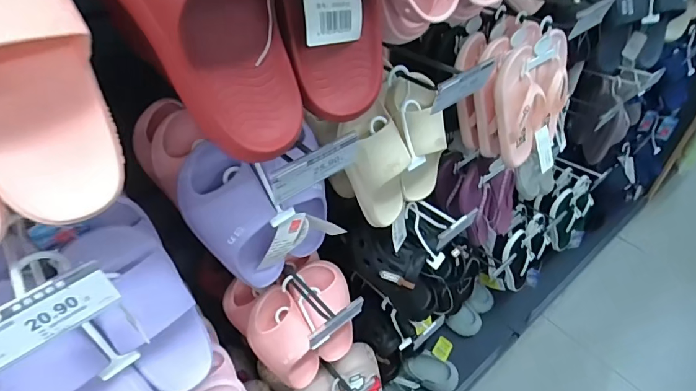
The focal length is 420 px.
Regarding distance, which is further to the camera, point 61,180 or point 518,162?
point 518,162

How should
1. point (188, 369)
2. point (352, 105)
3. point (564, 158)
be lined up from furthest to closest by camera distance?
point (564, 158), point (188, 369), point (352, 105)

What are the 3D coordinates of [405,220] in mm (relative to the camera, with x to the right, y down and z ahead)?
(122, 52, 879)

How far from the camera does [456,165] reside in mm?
1022

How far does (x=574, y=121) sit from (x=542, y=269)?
531 mm

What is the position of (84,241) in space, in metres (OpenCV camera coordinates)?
(-0.278, 0.048, 0.457)

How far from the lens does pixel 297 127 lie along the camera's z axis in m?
0.367

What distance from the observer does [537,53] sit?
708mm

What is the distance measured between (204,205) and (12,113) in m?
0.282

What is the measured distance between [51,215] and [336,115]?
0.764 feet

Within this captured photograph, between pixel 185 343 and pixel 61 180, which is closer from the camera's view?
pixel 61 180

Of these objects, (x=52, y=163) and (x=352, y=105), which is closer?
(x=52, y=163)

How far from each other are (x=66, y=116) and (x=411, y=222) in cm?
67.3

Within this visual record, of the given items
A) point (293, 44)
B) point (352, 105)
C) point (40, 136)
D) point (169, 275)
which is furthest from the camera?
point (169, 275)

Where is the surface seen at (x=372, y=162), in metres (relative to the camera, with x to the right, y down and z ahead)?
(0.039, -0.051, 0.632)

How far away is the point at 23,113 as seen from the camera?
0.285 metres

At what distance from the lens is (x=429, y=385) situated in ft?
4.302

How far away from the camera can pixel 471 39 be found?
75.2 centimetres

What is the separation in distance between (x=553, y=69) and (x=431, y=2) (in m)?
0.425

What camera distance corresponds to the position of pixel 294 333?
79.2 cm

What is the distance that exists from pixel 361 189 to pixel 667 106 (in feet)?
4.543

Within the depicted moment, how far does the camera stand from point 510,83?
0.705 metres

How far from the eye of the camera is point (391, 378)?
1.241m
